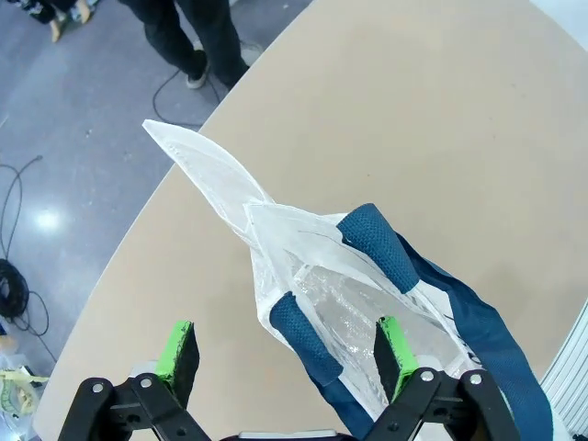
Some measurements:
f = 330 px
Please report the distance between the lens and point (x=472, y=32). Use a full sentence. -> From the viewpoint of this photo, point (x=472, y=32) is 37.7cm away.
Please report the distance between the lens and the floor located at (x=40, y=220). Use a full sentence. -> From the viewpoint of this photo, the floor located at (x=40, y=220) is 139.6cm away.
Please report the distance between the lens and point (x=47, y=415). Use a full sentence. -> From the viewpoint of this photo, point (x=47, y=415) is 39.6cm away.
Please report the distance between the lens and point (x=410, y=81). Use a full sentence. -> From the viewpoint of this photo, point (x=410, y=81) is 37.8cm away.
